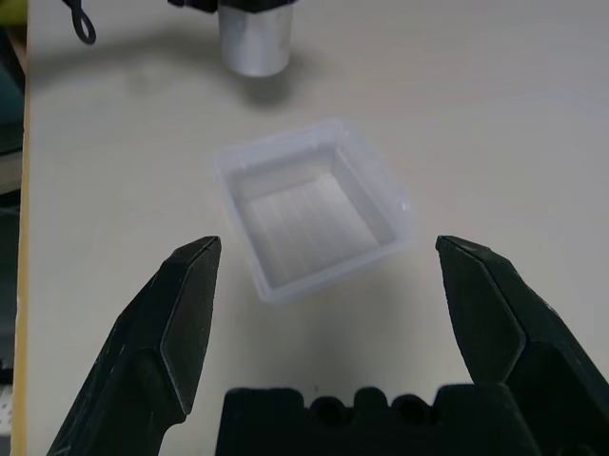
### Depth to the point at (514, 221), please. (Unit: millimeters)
245mm, roughly.

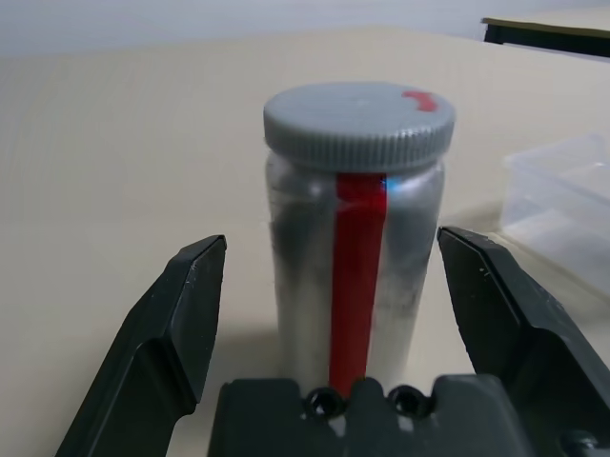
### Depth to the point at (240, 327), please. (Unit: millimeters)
181mm, roughly.

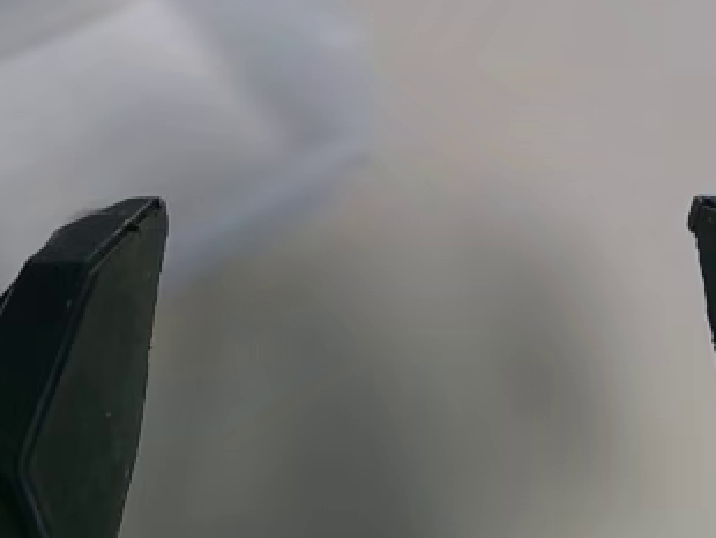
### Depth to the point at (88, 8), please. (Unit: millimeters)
252mm, roughly.

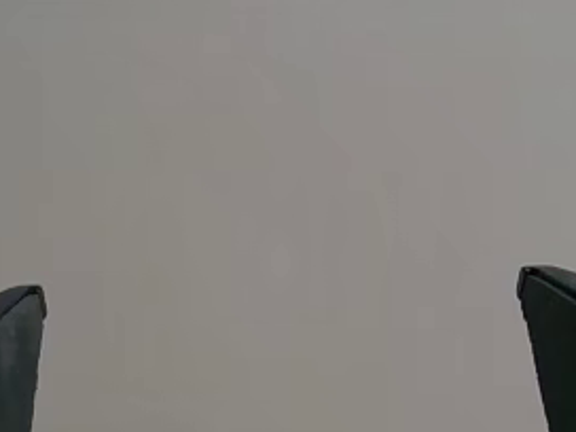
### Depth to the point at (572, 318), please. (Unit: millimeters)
106mm, roughly.

